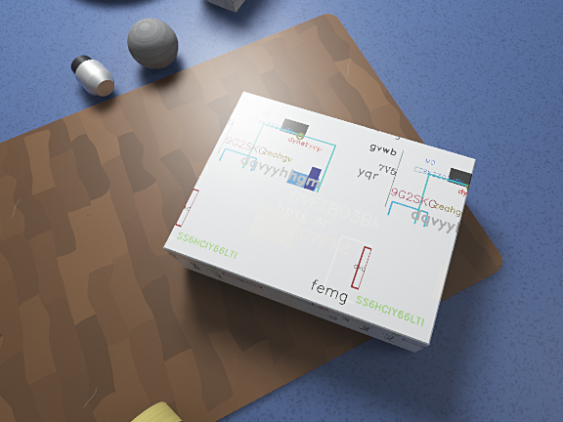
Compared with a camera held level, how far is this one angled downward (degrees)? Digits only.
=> 68
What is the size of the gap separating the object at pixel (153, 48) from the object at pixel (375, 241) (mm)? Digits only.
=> 88
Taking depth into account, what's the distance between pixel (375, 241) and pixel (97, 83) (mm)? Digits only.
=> 252
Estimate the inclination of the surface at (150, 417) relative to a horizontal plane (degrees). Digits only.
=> 53
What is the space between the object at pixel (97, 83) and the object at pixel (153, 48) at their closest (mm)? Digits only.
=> 21
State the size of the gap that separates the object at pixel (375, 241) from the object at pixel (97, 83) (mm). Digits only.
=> 118
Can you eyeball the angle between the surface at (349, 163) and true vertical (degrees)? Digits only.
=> 90
